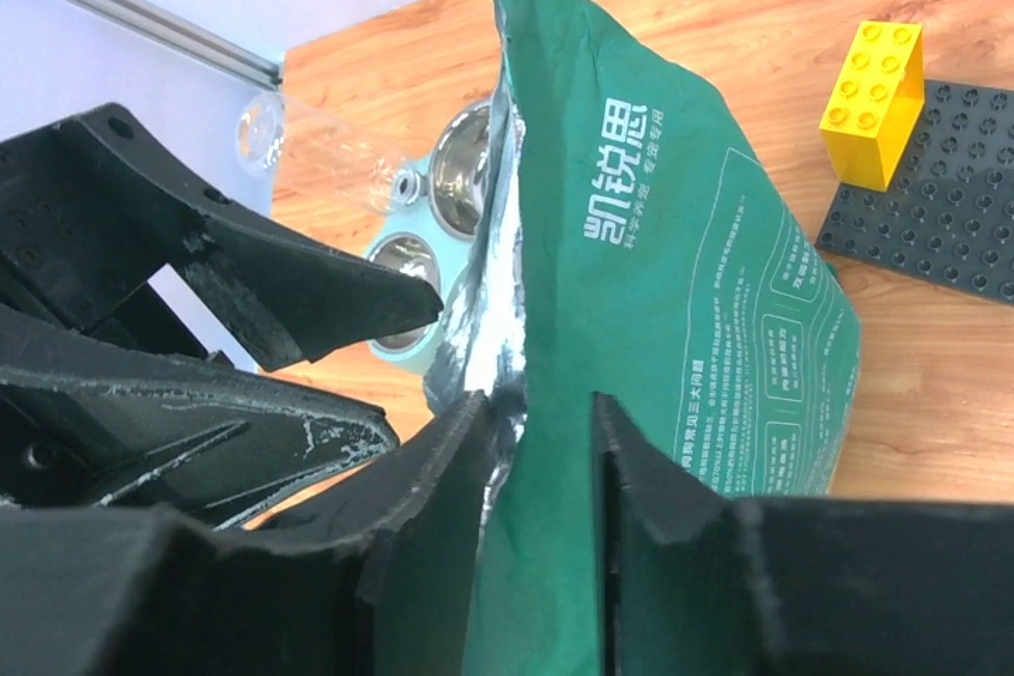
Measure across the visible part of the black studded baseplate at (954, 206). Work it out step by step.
True span ≈ 12.9 cm
Opposite edges: (932, 282), (990, 89)
Span in the image = sqrt((990 - 932)^2 + (282 - 89)^2) = 202 px
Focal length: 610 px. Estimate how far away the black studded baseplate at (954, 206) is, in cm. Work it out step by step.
Distance = focal length * true span / span in the image = 610 * 12.9 / 202 = 39.0 cm
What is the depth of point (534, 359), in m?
0.152
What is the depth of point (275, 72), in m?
0.867
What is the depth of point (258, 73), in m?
0.854
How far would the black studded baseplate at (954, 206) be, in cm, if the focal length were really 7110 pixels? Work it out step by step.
Distance = focal length * true span / span in the image = 7110 * 12.9 / 202 = 454.1 cm
